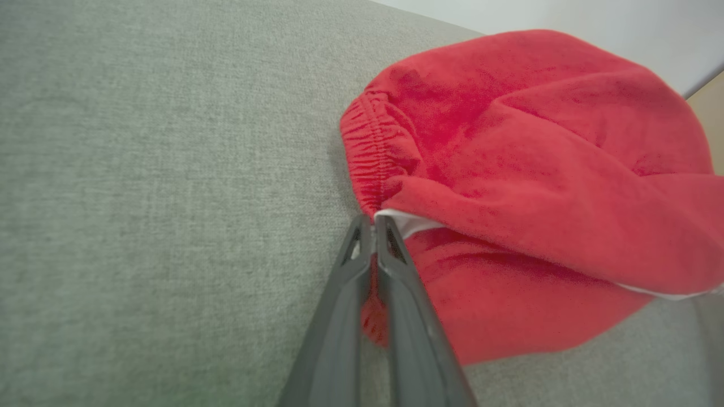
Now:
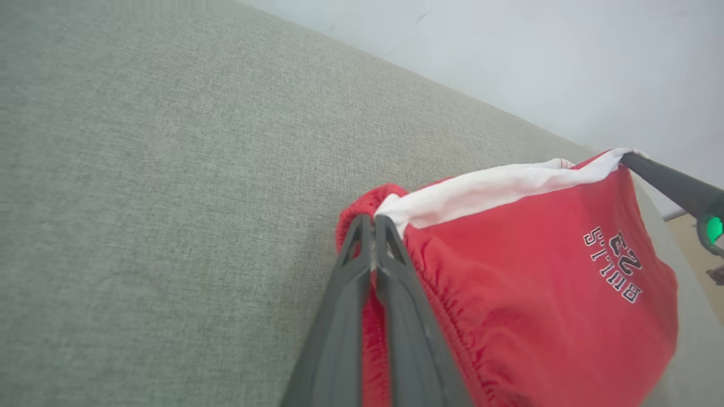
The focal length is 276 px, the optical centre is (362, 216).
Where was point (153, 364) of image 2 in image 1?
[83, 169]
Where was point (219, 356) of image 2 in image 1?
[160, 163]
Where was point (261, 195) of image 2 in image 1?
[192, 48]
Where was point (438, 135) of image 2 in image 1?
[378, 23]
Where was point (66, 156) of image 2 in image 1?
out of view
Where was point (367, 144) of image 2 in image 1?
[302, 21]
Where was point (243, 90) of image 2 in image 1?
out of view
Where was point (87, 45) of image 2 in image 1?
out of view
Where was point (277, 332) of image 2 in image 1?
[224, 144]
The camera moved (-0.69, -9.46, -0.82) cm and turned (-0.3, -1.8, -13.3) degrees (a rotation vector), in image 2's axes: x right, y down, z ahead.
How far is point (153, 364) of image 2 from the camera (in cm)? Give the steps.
Match in image 1: (83, 169)
Lens distortion: too large to triangulate
Depth by eye ≈ 10.1 cm
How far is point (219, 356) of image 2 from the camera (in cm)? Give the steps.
Match in image 1: (160, 163)
Lens distortion: small
With the camera's turn undone = (160, 163) rotated by (0.3, 1.8, 13.3) degrees = (190, 119)
Parallax in y = 119 - 356 = -237 px
Pixels from centre = 119 - 216 = -97 px
Depth = (focal length · move down - pixels from centre · move ahead) / parallax = (276 · (-9.46) - (-97) · (-0.82)) / (-237) = (-2610.96 - 79.54) / (-237) = -2690.5 / (-237) = 11.4 cm
